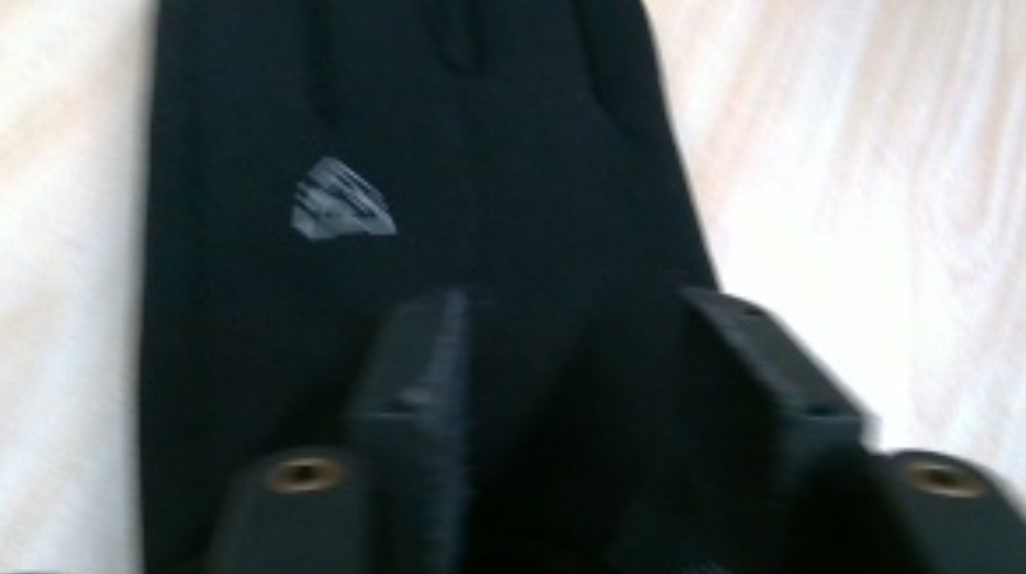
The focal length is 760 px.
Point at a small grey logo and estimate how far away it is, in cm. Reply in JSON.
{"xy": [344, 201], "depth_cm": 14.3}
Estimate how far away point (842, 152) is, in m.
0.183
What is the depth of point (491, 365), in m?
0.135
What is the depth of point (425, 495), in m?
0.075
